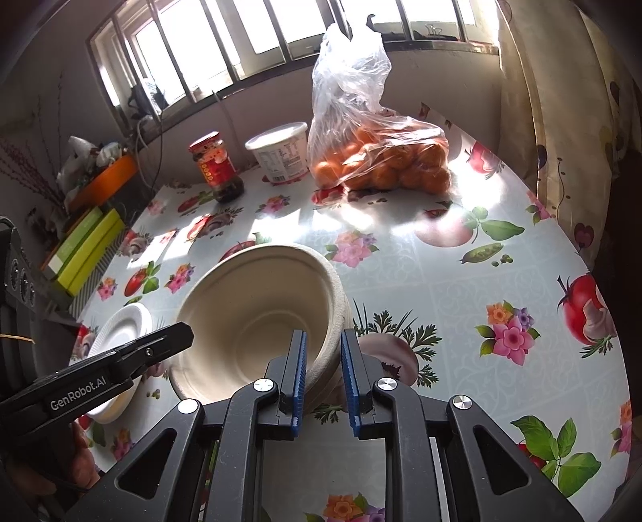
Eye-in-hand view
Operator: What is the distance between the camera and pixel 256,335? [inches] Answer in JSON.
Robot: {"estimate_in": 7.5}
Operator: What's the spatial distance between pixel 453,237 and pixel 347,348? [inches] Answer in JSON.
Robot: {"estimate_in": 7.5}
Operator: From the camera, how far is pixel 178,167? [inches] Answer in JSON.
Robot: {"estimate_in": 23.4}
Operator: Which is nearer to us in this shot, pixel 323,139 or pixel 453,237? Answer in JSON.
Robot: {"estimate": "pixel 453,237"}
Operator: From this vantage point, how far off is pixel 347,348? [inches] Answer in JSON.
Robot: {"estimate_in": 4.2}
